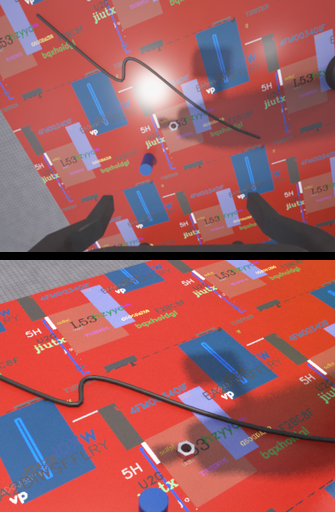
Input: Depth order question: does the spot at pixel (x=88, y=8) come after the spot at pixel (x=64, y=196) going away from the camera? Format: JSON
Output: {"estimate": false}
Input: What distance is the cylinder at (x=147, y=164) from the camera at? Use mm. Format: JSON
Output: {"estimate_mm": 357}
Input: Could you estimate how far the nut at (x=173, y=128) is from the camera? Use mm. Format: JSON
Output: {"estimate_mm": 389}
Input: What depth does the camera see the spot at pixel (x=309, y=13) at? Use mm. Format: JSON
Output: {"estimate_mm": 334}
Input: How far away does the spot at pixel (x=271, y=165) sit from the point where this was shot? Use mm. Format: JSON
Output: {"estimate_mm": 419}
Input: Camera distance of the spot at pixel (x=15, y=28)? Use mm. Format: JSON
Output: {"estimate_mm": 347}
